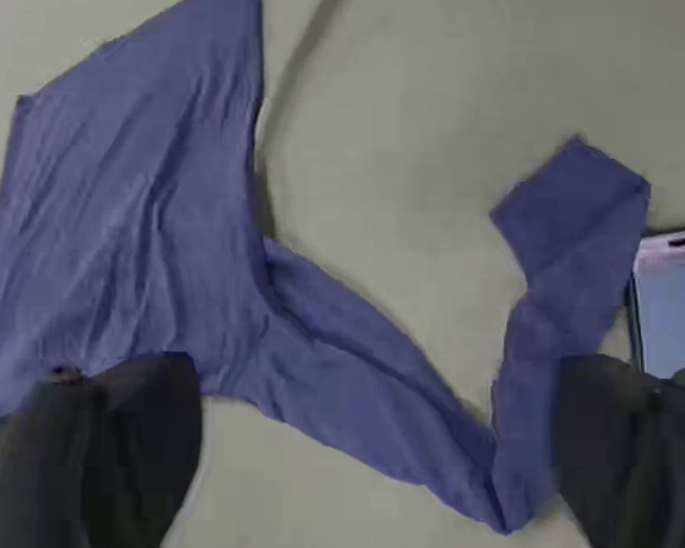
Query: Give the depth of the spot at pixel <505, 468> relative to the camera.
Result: 25.4 cm
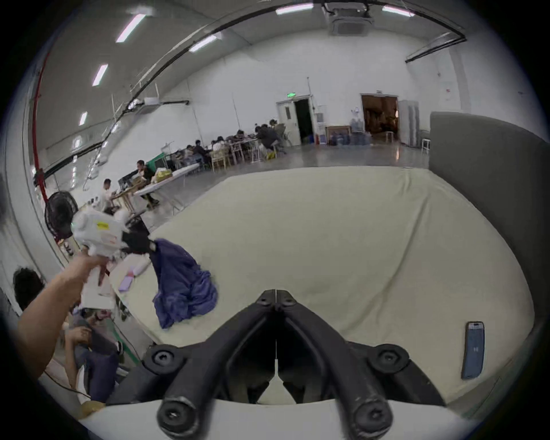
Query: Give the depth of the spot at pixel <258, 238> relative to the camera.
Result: 60.8 cm
